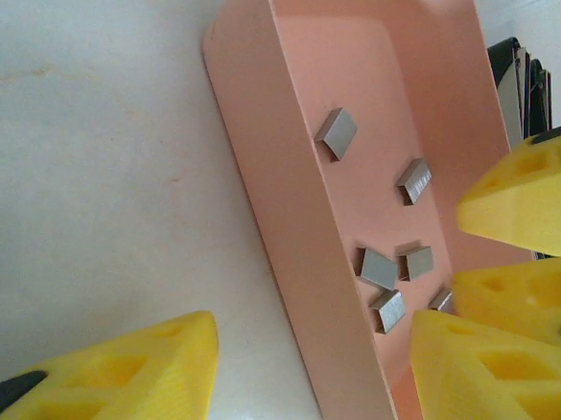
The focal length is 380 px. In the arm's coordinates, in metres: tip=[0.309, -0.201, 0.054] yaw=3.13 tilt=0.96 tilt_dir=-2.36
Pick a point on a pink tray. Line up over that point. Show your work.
Pink tray: at (314, 36)
Going straight down, the gripper lands at: (230, 314)
Offset right in the picture ~ 0.033 m
Offset up in the picture ~ 0.107 m
Picture right, in the arm's axes = (cos(yaw), sin(yaw)) = (cos(3.13), sin(3.13)) = (-1.000, 0.012)
Picture up, in the arm's axes = (-sin(yaw), cos(yaw)) = (-0.012, -1.000)
Move = offset right * picture right + offset up * picture up = 0.033 * (-1.000, 0.012) + 0.107 * (-0.012, -1.000) = (-0.034, -0.107) m
Goal = tip + move = (0.309, -0.201) + (-0.034, -0.107) = (0.275, -0.308) m
Distance to move = sqrt((-0.034)**2 + (-0.107)**2) = 0.112 m
Already lined up (within 0.02 m)? 0.112 >= 0.02, so no
